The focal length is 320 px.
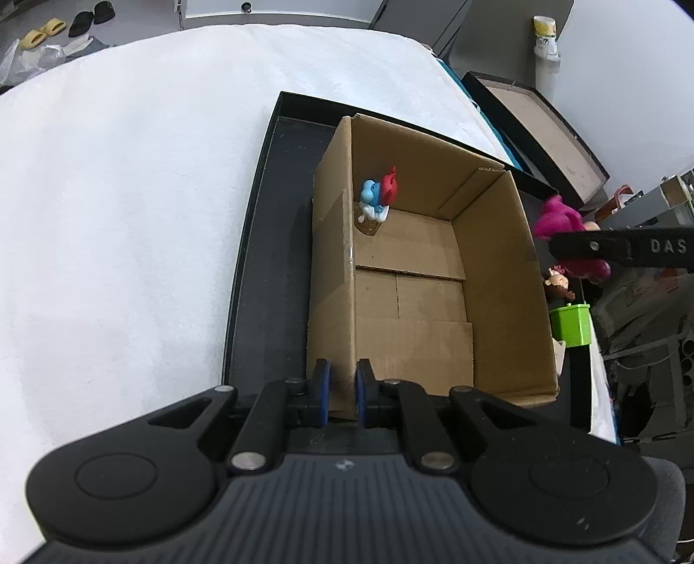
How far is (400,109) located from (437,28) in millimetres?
1019

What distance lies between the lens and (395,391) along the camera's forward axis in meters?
0.10

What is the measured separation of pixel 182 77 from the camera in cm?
29.0

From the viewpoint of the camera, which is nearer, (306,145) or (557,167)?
(306,145)

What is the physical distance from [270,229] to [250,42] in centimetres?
32.0

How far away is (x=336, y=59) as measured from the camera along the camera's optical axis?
1.270ft

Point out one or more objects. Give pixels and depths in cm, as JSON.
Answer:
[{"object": "green cup", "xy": [571, 326], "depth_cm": 31.5}]

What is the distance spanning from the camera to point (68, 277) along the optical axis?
192mm

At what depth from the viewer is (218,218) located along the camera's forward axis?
253 mm

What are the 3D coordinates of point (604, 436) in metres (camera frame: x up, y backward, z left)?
(-0.220, -0.330, -0.393)

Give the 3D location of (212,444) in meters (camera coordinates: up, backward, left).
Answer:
(-0.038, -0.068, 0.032)

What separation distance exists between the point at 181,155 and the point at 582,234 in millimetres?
332

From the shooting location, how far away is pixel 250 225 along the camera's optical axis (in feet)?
0.82

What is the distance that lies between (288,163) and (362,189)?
87mm

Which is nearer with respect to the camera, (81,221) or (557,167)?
(81,221)

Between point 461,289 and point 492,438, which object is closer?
point 492,438

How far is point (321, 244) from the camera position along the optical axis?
0.657ft

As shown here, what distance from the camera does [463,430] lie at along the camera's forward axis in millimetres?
76
